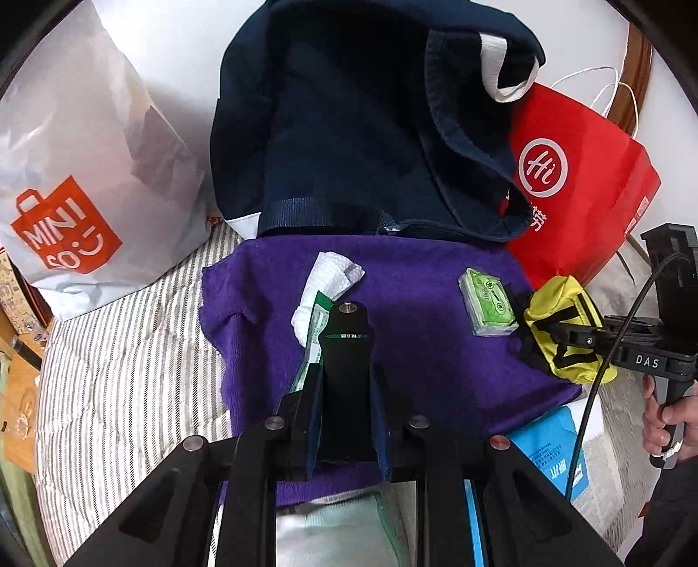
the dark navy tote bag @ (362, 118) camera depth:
0.241m
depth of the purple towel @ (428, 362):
0.229m
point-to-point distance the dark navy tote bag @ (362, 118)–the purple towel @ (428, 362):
0.261m
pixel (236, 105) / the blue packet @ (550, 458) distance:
0.405m
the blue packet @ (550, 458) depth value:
0.127m
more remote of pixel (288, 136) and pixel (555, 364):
Pixel (288, 136)
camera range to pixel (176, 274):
0.243m
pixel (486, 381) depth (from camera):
0.226m
